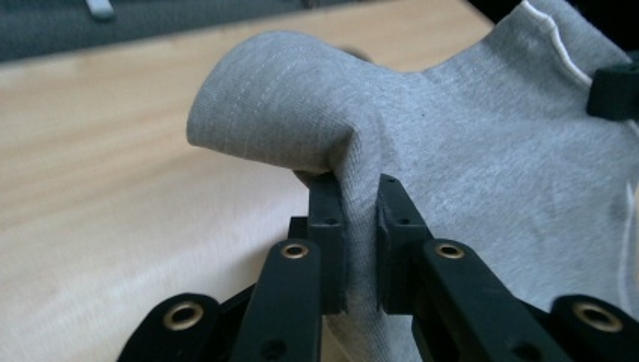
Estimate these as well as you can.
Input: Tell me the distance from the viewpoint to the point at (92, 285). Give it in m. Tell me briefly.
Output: The z-distance from the camera to the point at (92, 285) is 0.178 m.
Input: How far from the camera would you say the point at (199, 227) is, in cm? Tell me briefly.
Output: The distance from the camera to the point at (199, 227) is 20.9 cm.
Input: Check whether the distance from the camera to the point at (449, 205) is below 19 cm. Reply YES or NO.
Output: YES.
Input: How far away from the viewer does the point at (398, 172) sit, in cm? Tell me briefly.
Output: From where the picture was taken, the point at (398, 172) is about 12.8 cm away.
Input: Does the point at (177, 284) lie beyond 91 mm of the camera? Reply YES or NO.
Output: YES.
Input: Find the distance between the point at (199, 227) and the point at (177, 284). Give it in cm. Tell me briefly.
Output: The point at (177, 284) lies at a distance from the point at (199, 227) of about 3.7 cm.
